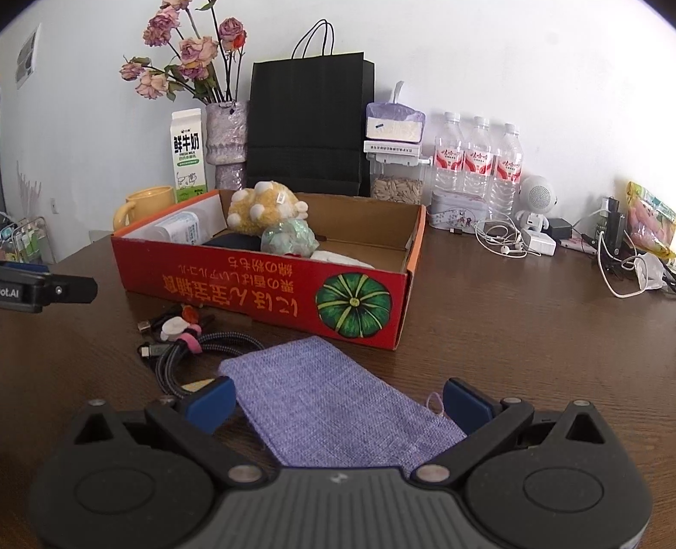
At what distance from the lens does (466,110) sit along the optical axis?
0.574 metres

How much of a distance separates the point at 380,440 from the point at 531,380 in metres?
0.145

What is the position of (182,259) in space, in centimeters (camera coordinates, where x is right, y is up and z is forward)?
(-14.3, 1.6, 27.3)

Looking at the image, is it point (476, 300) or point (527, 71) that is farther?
point (527, 71)

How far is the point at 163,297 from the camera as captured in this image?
31.0 centimetres

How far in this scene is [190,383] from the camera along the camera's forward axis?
0.691ft

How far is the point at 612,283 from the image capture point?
40.6cm

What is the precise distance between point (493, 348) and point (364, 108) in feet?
1.586

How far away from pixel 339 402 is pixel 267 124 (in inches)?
23.49

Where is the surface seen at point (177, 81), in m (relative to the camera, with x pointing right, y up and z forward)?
(-0.370, 0.461, 0.579)

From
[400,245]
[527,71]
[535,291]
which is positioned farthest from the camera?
[527,71]

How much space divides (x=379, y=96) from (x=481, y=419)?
2.252ft

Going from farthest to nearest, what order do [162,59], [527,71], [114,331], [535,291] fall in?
1. [162,59]
2. [527,71]
3. [535,291]
4. [114,331]

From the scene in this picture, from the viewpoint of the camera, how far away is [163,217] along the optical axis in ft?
1.242

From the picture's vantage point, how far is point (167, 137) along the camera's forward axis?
811mm

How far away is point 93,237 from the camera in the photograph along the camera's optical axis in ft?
3.661

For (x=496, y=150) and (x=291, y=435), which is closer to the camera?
(x=291, y=435)

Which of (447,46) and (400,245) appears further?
(447,46)

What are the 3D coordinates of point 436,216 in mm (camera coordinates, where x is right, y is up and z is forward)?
(177, 107, 557)

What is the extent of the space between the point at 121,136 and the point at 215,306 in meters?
1.004

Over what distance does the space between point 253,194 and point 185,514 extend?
36.7cm

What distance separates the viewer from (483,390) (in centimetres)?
21.2

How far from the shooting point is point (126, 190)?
3.099 feet
